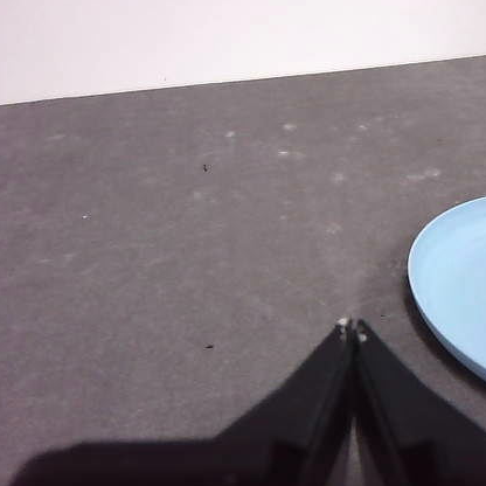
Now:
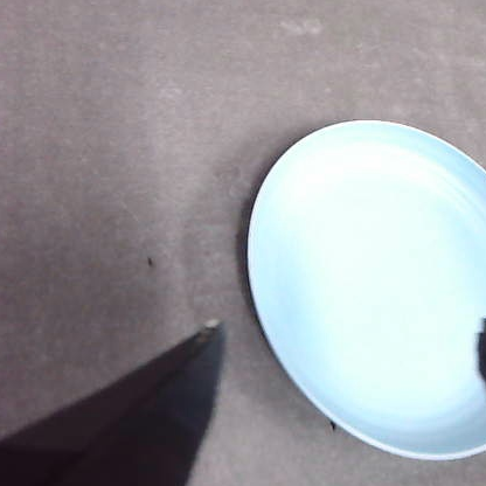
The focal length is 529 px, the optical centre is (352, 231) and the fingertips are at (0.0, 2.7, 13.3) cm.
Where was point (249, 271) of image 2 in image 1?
[422, 315]
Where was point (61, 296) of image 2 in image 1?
[272, 358]
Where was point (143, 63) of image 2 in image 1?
[311, 219]
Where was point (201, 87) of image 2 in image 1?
[355, 222]
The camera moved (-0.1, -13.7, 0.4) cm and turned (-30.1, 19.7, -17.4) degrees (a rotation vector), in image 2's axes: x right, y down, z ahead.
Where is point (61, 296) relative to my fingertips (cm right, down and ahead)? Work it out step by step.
Same point in image 1: (272, 358)
Lens distortion: small
Without the rotation = (272, 358) rotated by (30.1, -19.7, 17.4) degrees = (65, 5)
Parallax in y = 5 − 296 = -291 px
Pixels from centre = 5 − 231 = -226 px
Depth = (focal length × move down − pixels from centre × move ahead) / parallax = (529 × (-13.7) − (-226) × 0.4) / (-291) = (-7247.3 − (-90.4)) / (-291) = -7156.9 / (-291) = 24.6 cm
Right of the camera = (x − centre x) × depth / focal length = (61 − 352) × 24.6 / 529 = -13.5 cm
Down from the camera = (y − centre y) × depth / focal length = (296 − 231) × 24.6 / 529 = 3.0 cm
From the fingertips = (right, down, depth) − fingertips = (-13.5, 3.0, 24.6) − (0.0, 2.7, 13.3) = (-13.5, 0.3, 11.3) cm
Is that point where the fingertips would close? no
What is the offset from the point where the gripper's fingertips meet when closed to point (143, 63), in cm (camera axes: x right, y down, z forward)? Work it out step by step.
Same point in image 1: (311, 219)
Lens distortion: small
Without the rotation = (311, 219) rotated by (30.1, -19.7, 17.4) degrees = (145, -159)
Parallax in y = -159 − 63 = -222 px
Pixels from centre = -159 − 231 = -390 px
Depth = (focal length × move down − pixels from centre × move ahead) / parallax = (529 × (-13.7) − (-390) × 0.4) / (-222) = (-7247.3 − (-156)) / (-222) = -7091.3 / (-222) = 31.9 cm
Right of the camera ≈ -12.5 cm
Down from the camera ≈ -10.0 cm
From the fingertips = (right, down, depth) − fingertips = (-12.5, -10.0, 31.9) − (0.0, 2.7, 13.3) = (-12.5, -12.7, 18.6) cm
Is that point where the fingertips would close? no
